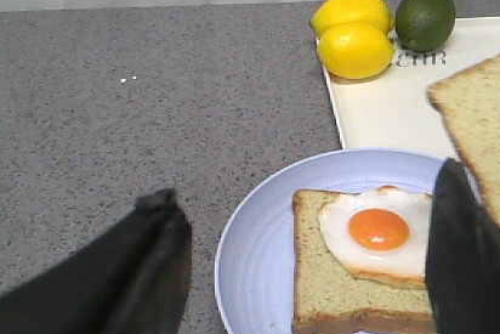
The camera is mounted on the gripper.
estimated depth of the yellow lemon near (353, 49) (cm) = 58.6
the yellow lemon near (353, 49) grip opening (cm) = 7.7
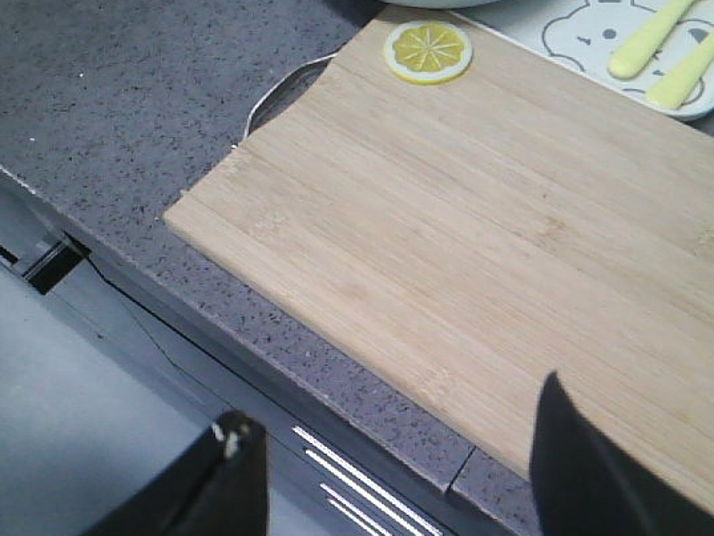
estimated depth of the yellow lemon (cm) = 43.4
